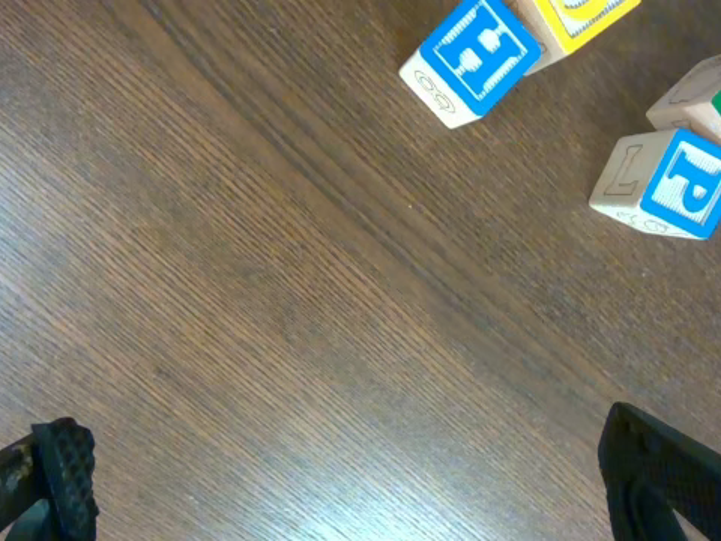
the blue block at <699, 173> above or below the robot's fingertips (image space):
Above.
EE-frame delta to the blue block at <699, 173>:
13 cm right / 3 cm up / 9 cm forward.
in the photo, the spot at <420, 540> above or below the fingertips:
Below.
